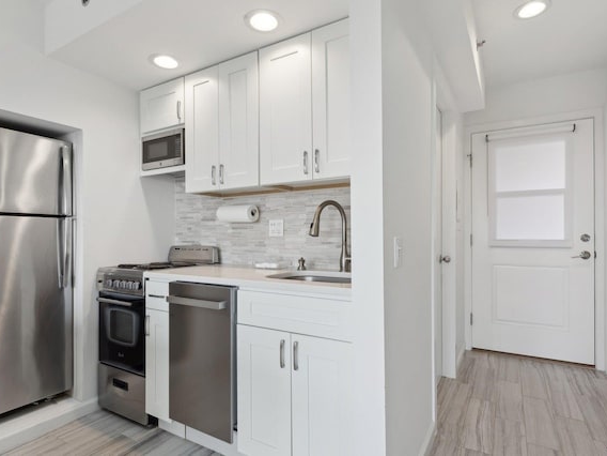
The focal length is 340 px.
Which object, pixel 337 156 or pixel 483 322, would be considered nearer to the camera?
pixel 337 156

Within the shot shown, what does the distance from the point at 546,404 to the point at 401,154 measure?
82.5 inches

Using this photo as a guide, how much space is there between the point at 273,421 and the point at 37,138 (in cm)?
209

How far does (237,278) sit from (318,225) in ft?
2.08

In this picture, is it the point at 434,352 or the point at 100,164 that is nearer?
the point at 434,352

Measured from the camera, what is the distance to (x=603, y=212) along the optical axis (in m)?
2.74

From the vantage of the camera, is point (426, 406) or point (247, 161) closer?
point (426, 406)

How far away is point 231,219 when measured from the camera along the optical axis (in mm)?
2451

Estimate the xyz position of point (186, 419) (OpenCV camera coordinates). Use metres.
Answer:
(-0.61, 1.00, 1.81)

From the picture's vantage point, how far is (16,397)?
200cm

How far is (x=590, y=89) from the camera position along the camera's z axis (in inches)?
110

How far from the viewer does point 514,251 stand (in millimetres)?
3115

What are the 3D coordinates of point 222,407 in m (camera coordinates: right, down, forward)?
(-0.39, 0.87, 1.67)

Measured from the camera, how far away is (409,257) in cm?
148

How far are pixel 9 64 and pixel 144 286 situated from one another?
4.71 ft

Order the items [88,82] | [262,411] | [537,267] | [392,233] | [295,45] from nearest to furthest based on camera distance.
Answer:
[392,233]
[262,411]
[295,45]
[88,82]
[537,267]

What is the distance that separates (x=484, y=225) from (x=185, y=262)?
2728mm

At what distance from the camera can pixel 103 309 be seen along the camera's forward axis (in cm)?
225

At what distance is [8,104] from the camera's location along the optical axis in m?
1.94

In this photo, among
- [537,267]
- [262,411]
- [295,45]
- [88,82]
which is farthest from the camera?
[537,267]

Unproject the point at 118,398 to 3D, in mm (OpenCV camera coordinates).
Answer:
(-1156, 1065, 2167)

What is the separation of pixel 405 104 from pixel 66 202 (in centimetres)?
211

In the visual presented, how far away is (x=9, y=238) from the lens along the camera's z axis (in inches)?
77.6
